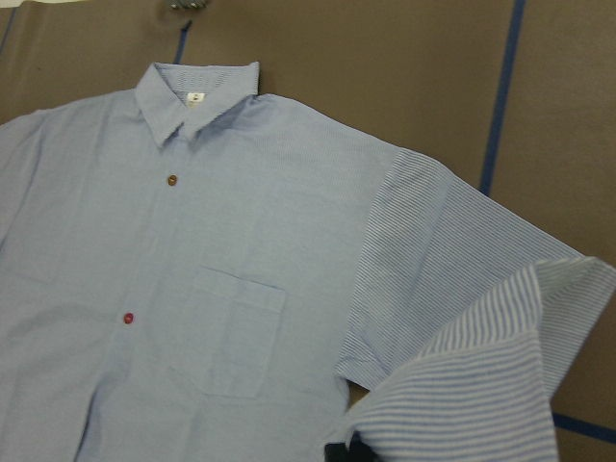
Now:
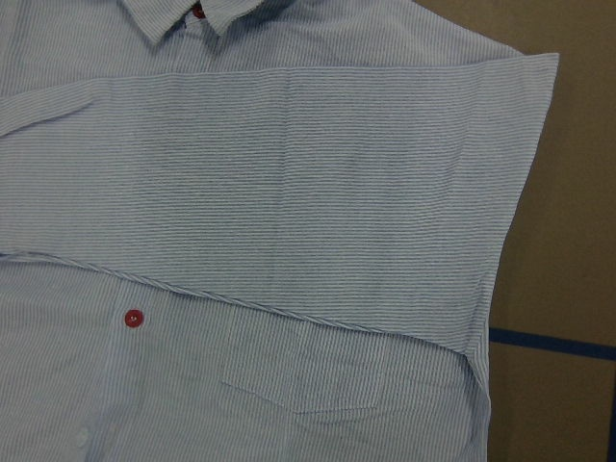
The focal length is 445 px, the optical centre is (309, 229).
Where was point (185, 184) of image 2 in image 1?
[164, 234]
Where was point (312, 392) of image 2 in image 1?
[214, 378]
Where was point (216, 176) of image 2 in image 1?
[182, 229]
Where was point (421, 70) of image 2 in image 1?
[312, 157]
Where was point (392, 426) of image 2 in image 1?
[261, 412]
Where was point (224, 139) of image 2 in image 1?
[190, 205]
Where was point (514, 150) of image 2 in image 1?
[365, 215]
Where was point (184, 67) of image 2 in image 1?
[175, 161]
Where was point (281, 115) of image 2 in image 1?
[223, 190]
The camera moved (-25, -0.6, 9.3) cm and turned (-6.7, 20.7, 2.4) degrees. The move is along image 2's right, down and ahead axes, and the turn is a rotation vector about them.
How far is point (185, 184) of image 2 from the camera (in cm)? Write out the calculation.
In image 1: (164, 234)
Lens distortion: small
Without the rotation = (164, 234) rotated by (6.7, -20.7, -2.4) degrees = (-51, 188)
Disparity in x = -51 − 185 = -236 px
Pixels from centre = -51 − 309 = -360 px
Depth = (focal length × move right − pixels from centre × move ahead) ÷ disparity = (445 × (-25) − (-360) × 9.3) ÷ (-236) = (-11125 − (-3348)) ÷ (-236) = -7777 ÷ (-236) = 33.0 cm
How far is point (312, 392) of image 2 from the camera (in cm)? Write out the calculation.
In image 1: (214, 378)
Lens distortion: small
Without the rotation = (214, 378) rotated by (6.7, -20.7, -2.4) degrees = (37, 348)
Disparity in x = 37 − 312 = -275 px
Pixels from centre = 37 − 309 = -272 px
Depth = (focal length × move right − pixels from centre × move ahead) ÷ disparity = (445 × (-25) − (-272) × 9.3) ÷ (-275) = (-11125 − (-2529.6)) ÷ (-275) = -8595.4 ÷ (-275) = 31.3 cm
